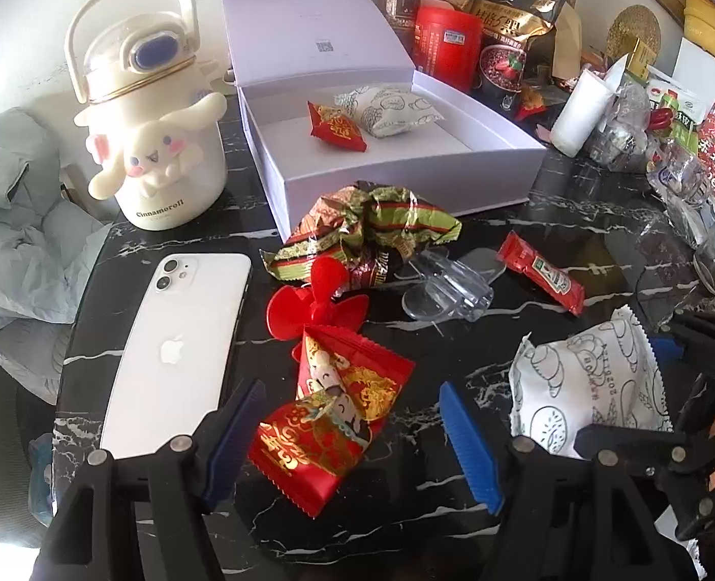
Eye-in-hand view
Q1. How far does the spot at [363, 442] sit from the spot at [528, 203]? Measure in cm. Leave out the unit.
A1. 25.8

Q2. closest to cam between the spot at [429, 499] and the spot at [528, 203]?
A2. spot at [429, 499]

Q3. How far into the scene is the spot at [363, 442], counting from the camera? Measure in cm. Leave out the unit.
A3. 11.5

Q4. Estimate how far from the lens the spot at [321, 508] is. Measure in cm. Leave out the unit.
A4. 10.0

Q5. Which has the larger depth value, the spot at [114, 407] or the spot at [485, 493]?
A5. spot at [114, 407]

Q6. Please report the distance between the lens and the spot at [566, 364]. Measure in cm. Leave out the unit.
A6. 11.7

